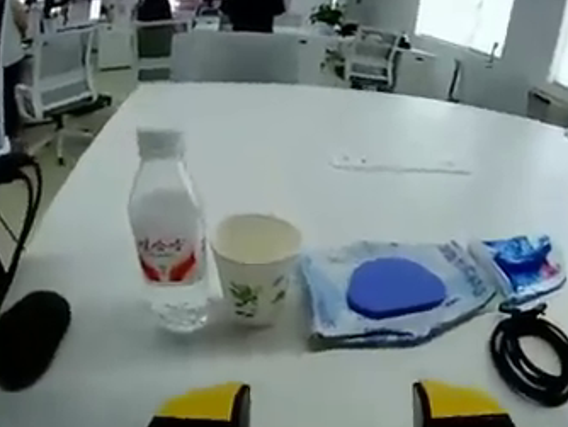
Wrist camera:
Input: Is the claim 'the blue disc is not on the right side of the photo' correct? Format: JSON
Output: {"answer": "no"}
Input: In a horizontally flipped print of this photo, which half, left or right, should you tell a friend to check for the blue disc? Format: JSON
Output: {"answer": "left"}
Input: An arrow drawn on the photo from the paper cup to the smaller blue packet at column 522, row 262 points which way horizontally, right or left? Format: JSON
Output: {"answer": "right"}
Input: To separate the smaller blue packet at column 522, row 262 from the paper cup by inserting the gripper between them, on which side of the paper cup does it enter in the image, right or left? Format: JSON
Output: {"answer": "right"}
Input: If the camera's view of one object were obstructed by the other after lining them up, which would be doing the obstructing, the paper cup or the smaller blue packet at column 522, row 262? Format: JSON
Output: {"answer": "the paper cup"}
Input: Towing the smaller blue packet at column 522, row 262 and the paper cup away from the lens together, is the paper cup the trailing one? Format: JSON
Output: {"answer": "yes"}
